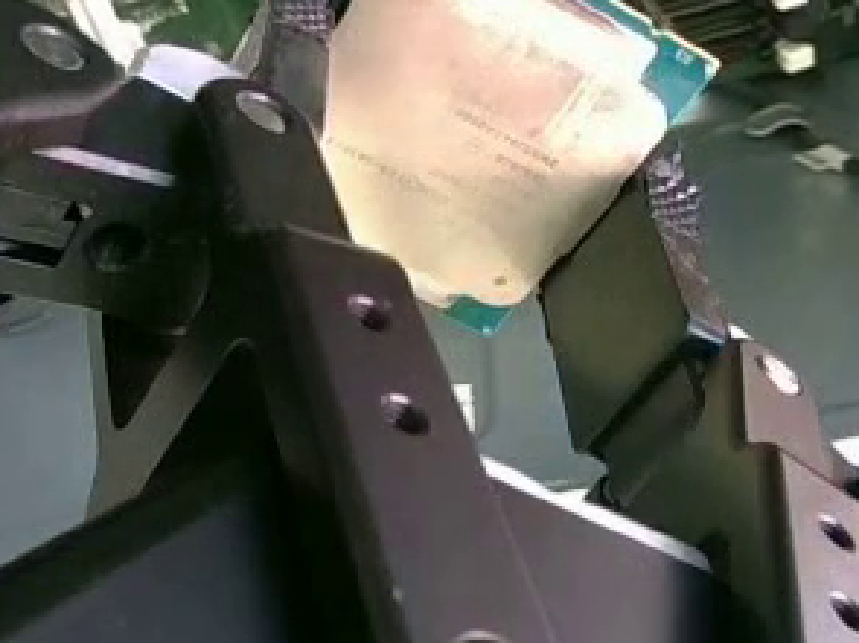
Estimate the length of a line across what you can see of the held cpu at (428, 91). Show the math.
Actual span: about 4.2 cm
Edge pixels: (331, 30), (607, 202)
Span in pixels = sqrt((607 - 331)^2 + (202 - 30)^2) = 325 px
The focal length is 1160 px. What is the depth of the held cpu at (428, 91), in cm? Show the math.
Distance from the camera = focal length * actual span / span in pixels = 1160 * 4.2 / 325 = 15.0 cm
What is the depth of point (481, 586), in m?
0.068
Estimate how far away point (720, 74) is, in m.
0.337
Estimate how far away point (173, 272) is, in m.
0.108
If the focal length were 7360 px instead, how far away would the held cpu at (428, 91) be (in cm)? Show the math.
Distance from the camera = focal length * actual span / span in pixels = 7360 * 4.2 / 325 = 95.1 cm
